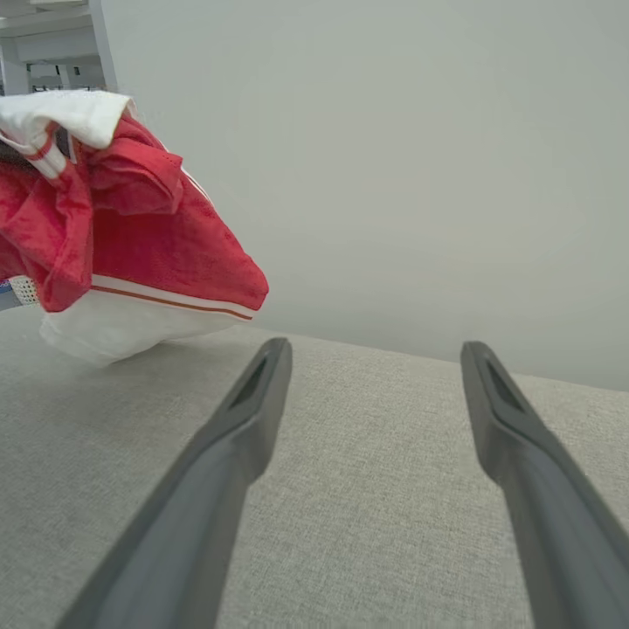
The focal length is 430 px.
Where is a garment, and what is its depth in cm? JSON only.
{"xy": [116, 236], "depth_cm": 27.8}
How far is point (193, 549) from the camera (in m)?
0.06
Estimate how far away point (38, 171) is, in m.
0.23
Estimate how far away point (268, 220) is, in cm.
67.1
